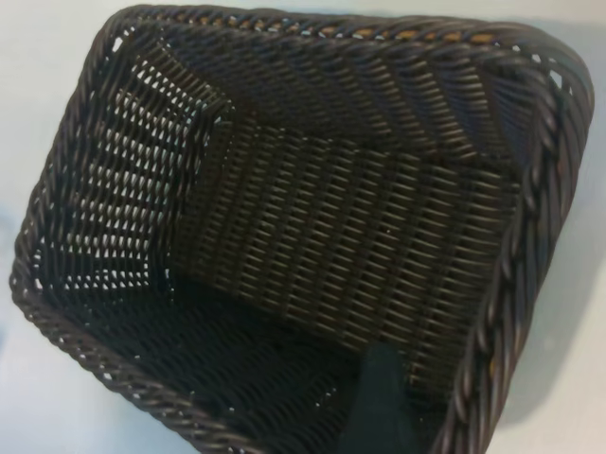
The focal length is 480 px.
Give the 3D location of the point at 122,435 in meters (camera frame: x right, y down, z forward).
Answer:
(-0.132, 0.158, 0.354)

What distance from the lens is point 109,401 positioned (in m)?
0.371

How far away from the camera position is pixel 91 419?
37.4 cm

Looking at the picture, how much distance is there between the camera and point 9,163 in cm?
50.3

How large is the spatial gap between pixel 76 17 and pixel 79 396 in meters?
0.390

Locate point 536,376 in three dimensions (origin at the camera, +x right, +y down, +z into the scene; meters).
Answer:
(0.112, 0.078, 0.238)

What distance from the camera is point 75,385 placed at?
15.53 inches

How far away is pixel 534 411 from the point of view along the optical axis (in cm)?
23.3

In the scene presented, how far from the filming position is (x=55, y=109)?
0.494 meters

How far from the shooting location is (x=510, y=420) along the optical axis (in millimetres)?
237

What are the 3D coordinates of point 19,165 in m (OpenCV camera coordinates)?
(-0.289, -0.051, 0.495)

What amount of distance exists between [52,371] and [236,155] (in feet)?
0.794

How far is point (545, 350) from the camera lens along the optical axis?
0.240 metres

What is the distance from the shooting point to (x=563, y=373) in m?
0.233
